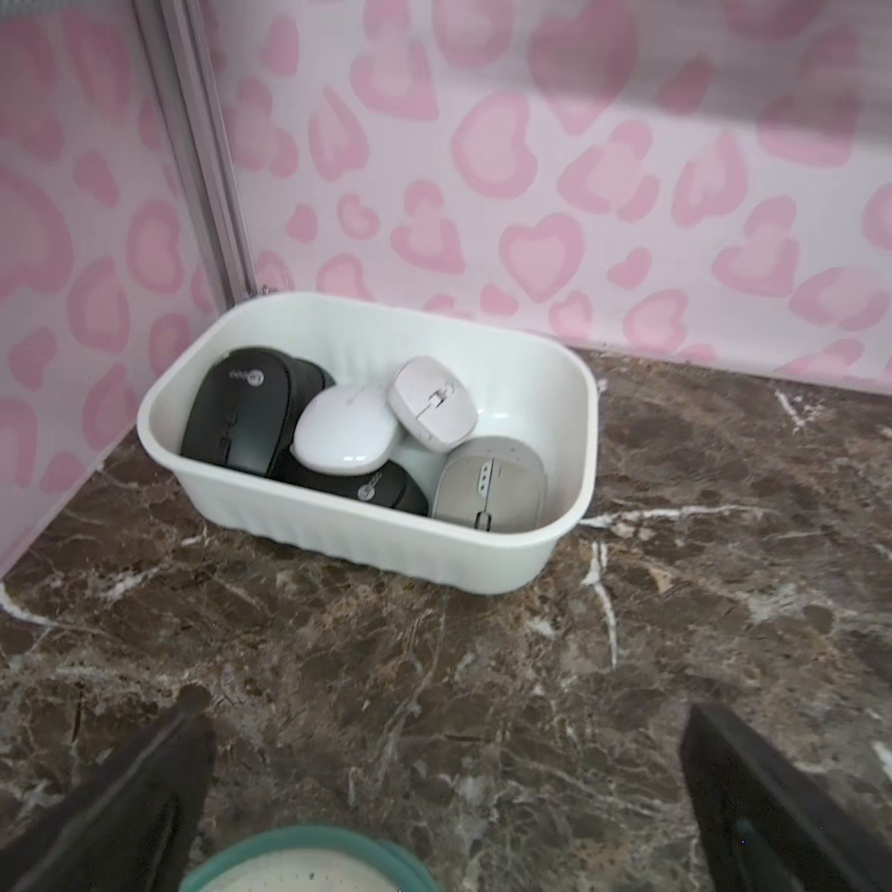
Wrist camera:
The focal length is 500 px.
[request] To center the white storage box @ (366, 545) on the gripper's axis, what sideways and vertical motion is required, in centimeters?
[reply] Left: 4cm and down: 7cm
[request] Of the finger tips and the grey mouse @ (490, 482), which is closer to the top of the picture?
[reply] The grey mouse @ (490, 482)
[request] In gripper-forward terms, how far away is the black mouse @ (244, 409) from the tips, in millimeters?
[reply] Approximately 210mm
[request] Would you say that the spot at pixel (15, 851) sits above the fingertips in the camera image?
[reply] Nope
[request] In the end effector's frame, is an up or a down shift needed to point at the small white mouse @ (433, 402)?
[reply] Down
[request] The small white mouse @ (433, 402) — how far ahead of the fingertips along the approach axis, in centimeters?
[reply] Approximately 21cm
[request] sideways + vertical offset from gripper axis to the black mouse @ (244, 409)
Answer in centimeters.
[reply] Left: 12cm and down: 3cm
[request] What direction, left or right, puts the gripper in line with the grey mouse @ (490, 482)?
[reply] Right
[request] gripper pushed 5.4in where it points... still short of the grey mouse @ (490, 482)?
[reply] Yep
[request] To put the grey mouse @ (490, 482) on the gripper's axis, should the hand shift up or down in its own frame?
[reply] Down
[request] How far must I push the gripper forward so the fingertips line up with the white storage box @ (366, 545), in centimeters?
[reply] Approximately 15cm
